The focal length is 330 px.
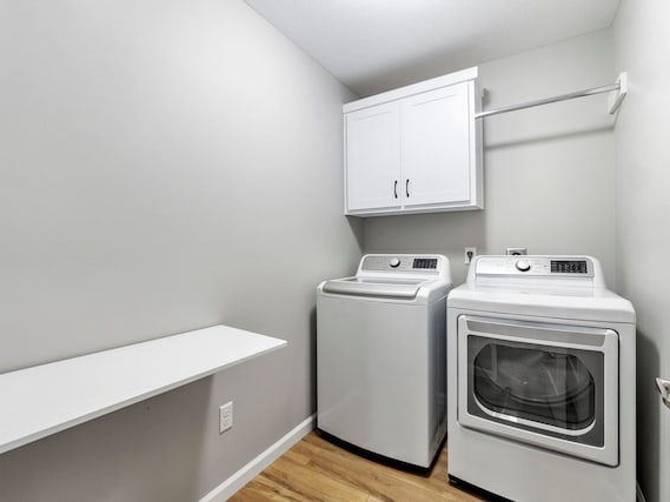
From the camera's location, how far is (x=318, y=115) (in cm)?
216

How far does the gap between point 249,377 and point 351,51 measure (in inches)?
79.4

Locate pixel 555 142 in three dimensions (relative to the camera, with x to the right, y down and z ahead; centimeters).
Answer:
(135, -67, 207)

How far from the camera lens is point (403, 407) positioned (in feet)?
5.61

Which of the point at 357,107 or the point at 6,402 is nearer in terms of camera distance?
the point at 6,402

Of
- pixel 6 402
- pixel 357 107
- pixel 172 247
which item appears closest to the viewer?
pixel 6 402

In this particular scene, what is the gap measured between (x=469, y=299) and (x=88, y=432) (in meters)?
1.57

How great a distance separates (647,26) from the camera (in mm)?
1319

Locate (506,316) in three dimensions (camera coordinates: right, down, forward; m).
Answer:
(0.75, 0.29, 1.47)

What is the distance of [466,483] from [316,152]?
1.99 meters

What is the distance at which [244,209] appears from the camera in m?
1.61

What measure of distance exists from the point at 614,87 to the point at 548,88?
44cm

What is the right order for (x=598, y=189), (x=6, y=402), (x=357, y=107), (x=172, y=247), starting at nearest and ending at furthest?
(x=6, y=402) < (x=172, y=247) < (x=598, y=189) < (x=357, y=107)

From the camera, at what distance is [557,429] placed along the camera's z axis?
4.60 ft

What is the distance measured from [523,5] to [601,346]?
65.8 inches

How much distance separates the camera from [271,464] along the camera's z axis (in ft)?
5.65

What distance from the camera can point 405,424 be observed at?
1.70m

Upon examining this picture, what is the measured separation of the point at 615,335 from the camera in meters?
1.29

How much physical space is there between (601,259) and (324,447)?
1.95 metres

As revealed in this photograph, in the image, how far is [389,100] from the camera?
7.18 feet

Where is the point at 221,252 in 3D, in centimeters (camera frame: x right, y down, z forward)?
(-53, 0, 150)

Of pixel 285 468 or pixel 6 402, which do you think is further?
pixel 285 468

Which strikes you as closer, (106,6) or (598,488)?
(106,6)
